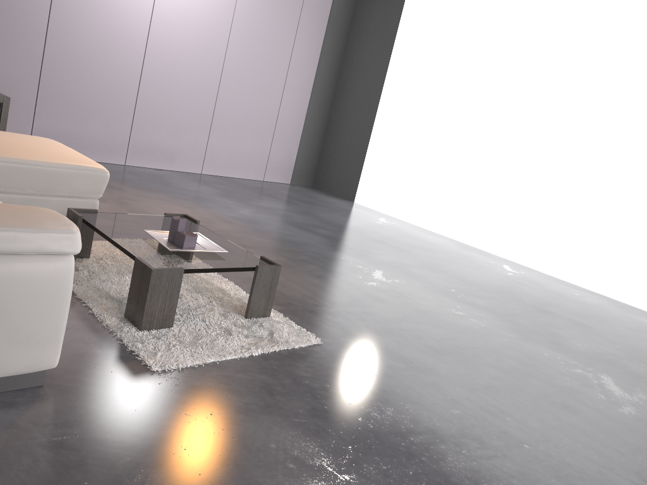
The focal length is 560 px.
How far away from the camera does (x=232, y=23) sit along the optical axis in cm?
664

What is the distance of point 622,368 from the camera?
3.38m

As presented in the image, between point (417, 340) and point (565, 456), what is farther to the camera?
point (417, 340)

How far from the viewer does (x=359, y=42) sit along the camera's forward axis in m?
7.85

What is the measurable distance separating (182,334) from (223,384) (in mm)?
384

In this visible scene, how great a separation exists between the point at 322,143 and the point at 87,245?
557cm

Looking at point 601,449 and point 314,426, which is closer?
point 314,426

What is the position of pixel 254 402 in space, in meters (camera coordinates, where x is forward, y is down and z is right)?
(1.99, 0.67, -0.25)

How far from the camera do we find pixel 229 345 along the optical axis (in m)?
2.36

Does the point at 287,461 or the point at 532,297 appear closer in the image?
the point at 287,461

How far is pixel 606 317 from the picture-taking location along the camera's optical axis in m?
4.58

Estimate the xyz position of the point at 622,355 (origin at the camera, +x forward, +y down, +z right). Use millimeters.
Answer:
(3649, 916, 1951)

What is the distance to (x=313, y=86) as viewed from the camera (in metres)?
7.82

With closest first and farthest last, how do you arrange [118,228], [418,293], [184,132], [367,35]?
[118,228] < [418,293] < [184,132] < [367,35]

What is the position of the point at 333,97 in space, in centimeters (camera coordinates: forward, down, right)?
(815, -171, 14)

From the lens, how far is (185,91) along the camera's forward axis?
6470mm

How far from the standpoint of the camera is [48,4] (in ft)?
17.2

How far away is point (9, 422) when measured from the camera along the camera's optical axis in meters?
1.57

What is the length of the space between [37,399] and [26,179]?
6.34ft

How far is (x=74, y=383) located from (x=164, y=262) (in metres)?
0.68

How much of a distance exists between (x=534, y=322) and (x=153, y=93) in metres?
4.58

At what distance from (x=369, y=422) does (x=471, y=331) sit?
152 centimetres

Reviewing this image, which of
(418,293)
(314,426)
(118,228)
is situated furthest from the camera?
(418,293)
